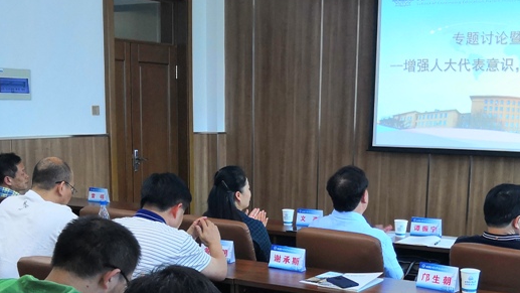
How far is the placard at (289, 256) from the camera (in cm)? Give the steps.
Opposite edges: (269, 255), (305, 261)
Real size ≈ 16.6 cm
Size in the image = √((305 - 269)² + (261 - 255)²) = 36 px
Focal length ≈ 800 px
Distance from the camera = focal length × real size / size in the image = 800 × 16.6 / 36 = 368.9 cm
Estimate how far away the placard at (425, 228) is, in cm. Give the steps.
Opposite edges: (409, 226), (442, 228)
Real size ≈ 19.1 cm
Size in the image = √((442 - 409)² + (228 - 226)²) = 33 px
Distance from the camera = focal length × real size / size in the image = 800 × 19.1 / 33 = 463.0 cm
